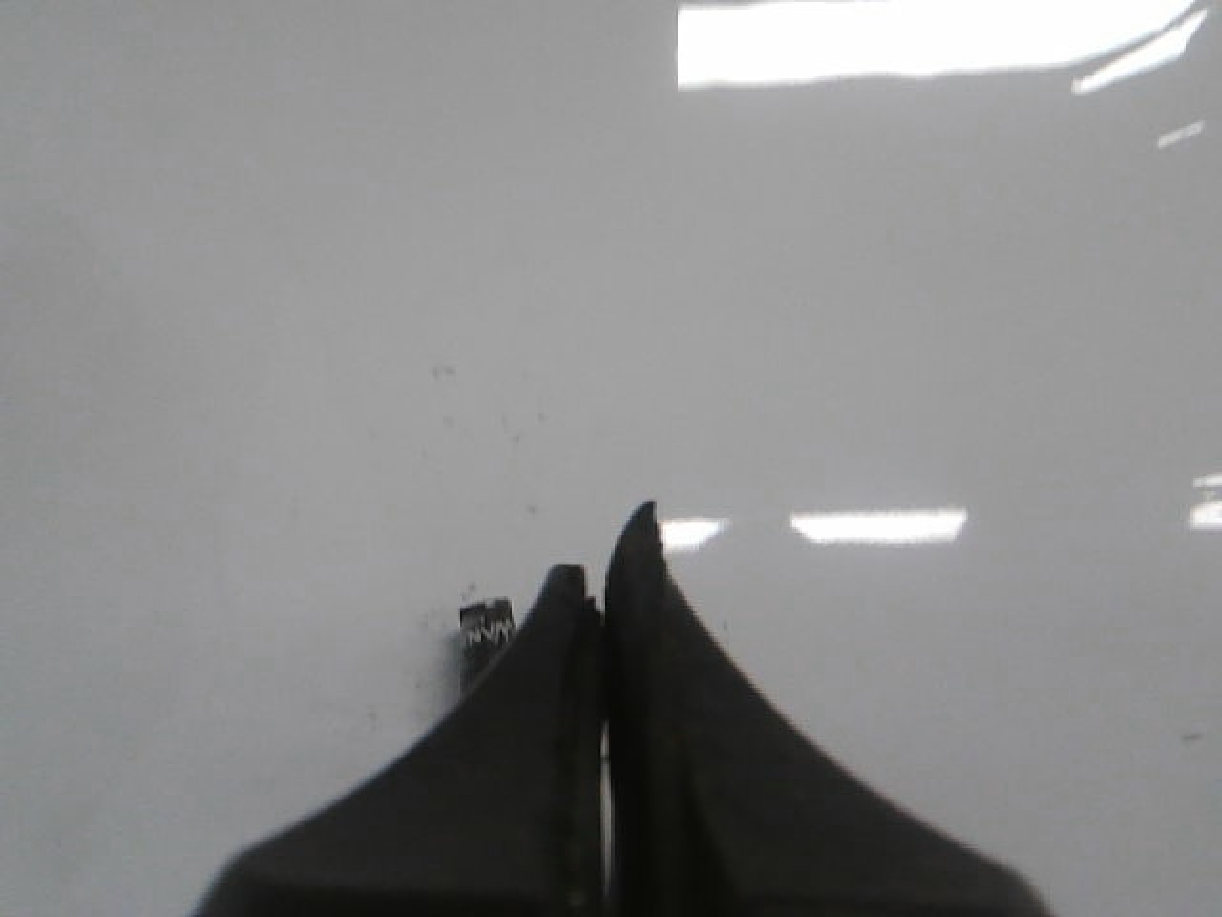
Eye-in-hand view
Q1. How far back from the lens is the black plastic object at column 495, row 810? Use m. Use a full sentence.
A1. From the look of it, the black plastic object at column 495, row 810 is 0.066 m from the camera.

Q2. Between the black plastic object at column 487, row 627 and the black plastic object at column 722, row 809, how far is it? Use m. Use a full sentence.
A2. Taking depth into account, the black plastic object at column 722, row 809 and the black plastic object at column 487, row 627 are 0.282 m apart.

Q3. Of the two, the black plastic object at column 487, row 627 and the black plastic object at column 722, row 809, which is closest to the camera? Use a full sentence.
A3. Depth-wise, of the black plastic object at column 487, row 627 and the black plastic object at column 722, row 809, the nearer is the black plastic object at column 722, row 809.

